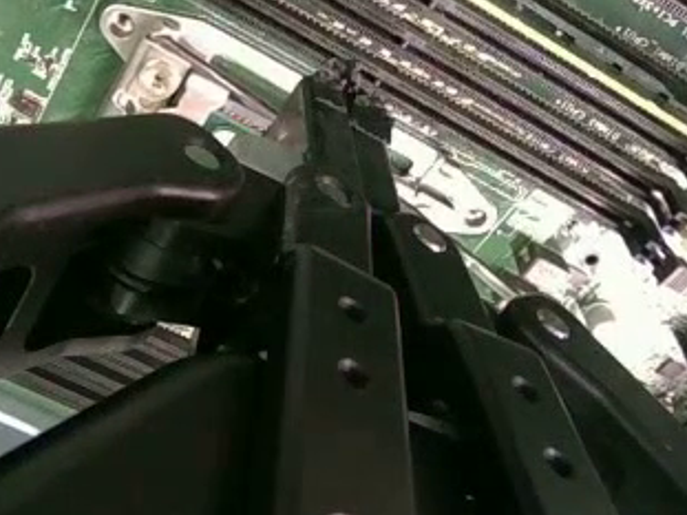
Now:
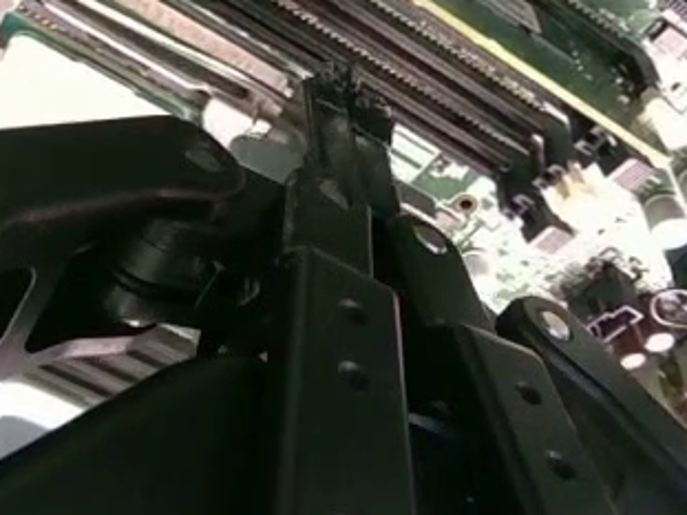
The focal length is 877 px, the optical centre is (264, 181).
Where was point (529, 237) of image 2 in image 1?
[660, 278]
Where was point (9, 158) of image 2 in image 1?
on the gripper
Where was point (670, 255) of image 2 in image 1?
out of view
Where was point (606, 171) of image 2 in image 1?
out of view
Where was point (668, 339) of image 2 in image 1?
out of view
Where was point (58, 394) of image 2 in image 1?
hidden
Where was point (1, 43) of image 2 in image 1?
hidden
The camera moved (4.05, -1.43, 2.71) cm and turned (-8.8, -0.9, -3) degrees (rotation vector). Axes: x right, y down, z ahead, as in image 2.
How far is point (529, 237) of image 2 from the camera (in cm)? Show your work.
Match in image 1: (660, 278)
Lens distortion: small
Corrected for the turn = (660, 278) rotated by (8.8, 0.9, 3) degrees = (672, 164)
Parallax in x = 672 - 529 = 143 px
Pixels from centre = 672 - 264 = 408 px
Depth = (focal length · move right - pixels from centre · move ahead) / parallax = (877 · 4.05 - 408 · 2.71) / 143 = (3551.85 - 1105.68) / 143 = 2446.17 / 143 = 17.1 cm
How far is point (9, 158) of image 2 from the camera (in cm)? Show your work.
Match in image 1: it moves with the camera, so can't triangulate
Depth by eye ≈ 9.4 cm
